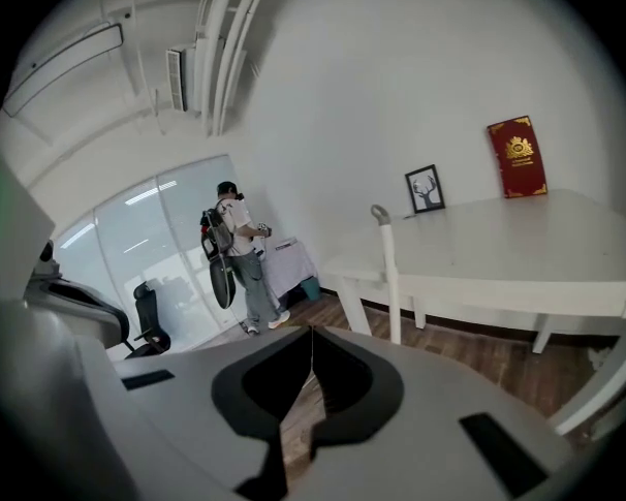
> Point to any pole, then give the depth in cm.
column 390, row 285, 26.4 cm
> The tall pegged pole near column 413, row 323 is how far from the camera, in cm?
This photo doesn't show any tall pegged pole.
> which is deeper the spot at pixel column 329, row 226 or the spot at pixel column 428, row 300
The spot at pixel column 329, row 226
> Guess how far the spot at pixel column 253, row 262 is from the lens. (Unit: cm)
131.8 cm
